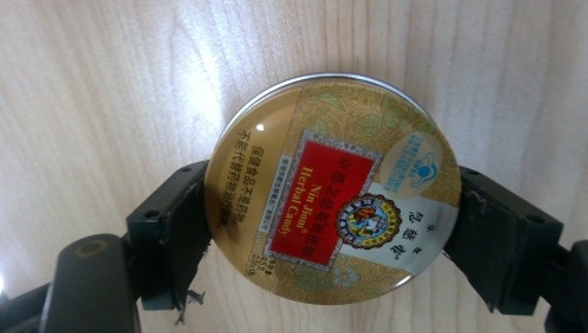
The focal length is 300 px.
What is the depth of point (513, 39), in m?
0.089
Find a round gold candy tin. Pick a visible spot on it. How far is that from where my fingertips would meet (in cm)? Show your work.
Where the fingertips would meet: at (317, 189), depth ≈ 11.2 cm
Round gold candy tin: at (333, 183), depth ≈ 7.6 cm
Forward = object depth − fingertip depth = 7.6 − 11.2 = -3.6 cm
Right of the fingertips ≈ 0.1 cm
Down from the fingertips ≈ -0.4 cm
Distance = √(forward² + right² + down²) = √((-3.6)² + 0.1² + (-0.4)²) = 3.6 cm
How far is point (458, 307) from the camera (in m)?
0.134
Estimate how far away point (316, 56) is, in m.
0.096
